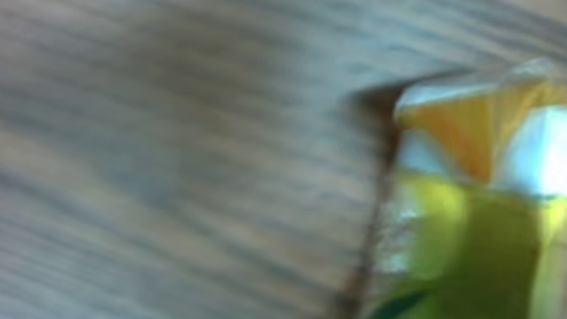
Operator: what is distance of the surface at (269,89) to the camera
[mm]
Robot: 159
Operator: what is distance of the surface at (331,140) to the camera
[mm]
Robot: 162
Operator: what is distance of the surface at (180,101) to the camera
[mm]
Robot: 158
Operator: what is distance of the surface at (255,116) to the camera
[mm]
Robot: 160
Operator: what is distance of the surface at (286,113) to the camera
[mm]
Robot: 160
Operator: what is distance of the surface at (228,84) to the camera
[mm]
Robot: 158
